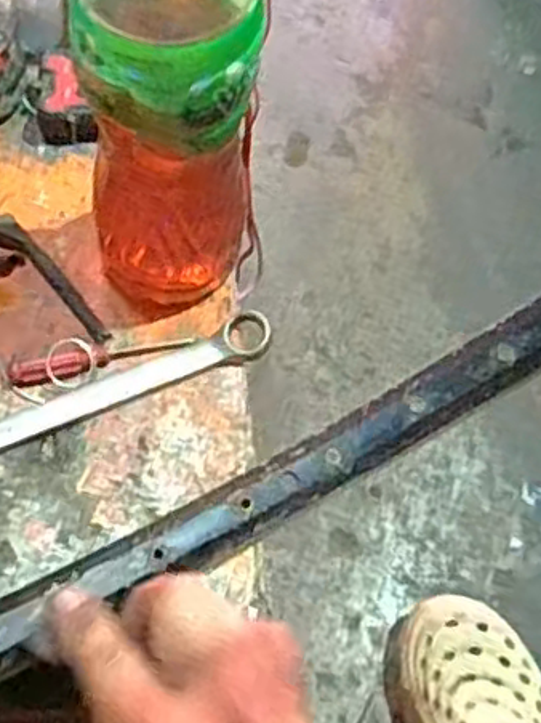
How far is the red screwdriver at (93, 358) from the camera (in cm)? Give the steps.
Edge pixels: (14, 388), (188, 339)
Real size parallel to the image plane ≈ 9.6 cm
Size in pixels = √((188 - 14)² + (388 - 339)²) = 181 px
Focal length ≈ 910 px
Distance = focal length · real size / size in pixels = 910 · 9.6 / 181 = 48.3 cm
